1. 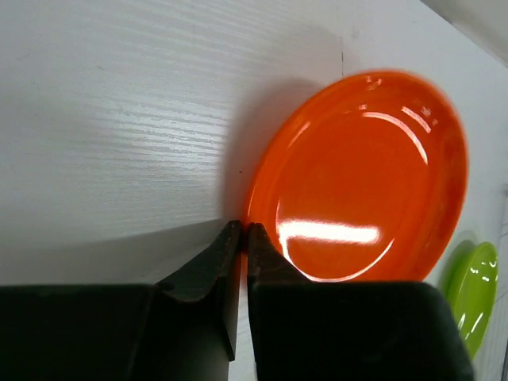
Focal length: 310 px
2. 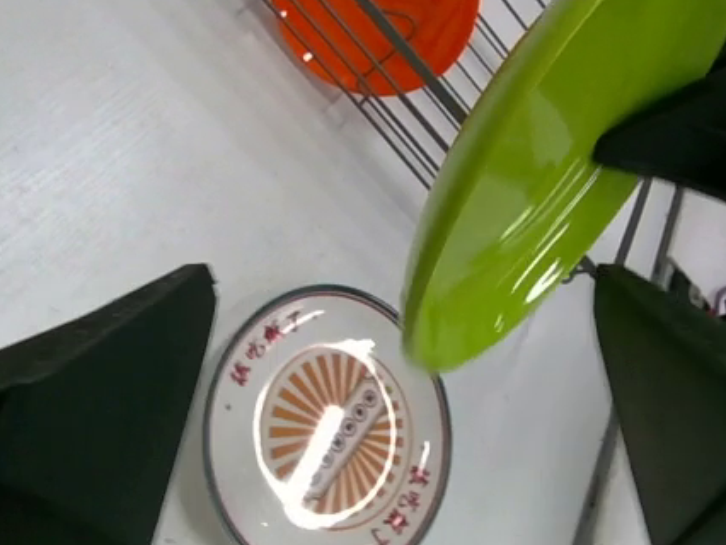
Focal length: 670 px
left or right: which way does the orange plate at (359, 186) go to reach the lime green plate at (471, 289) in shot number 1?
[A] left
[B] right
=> [B] right
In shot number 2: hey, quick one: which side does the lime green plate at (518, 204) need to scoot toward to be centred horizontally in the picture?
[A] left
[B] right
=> [A] left
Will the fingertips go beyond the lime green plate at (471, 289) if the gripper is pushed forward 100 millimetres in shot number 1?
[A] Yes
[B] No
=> [A] Yes
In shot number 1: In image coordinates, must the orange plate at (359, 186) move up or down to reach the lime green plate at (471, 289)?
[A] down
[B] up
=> [A] down
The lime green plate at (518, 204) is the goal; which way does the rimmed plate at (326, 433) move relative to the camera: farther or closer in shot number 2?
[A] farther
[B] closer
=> [B] closer
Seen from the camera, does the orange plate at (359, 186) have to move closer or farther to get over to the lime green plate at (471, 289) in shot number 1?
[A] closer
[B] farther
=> [B] farther
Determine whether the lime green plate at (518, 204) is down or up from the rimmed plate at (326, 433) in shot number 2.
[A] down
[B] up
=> [B] up
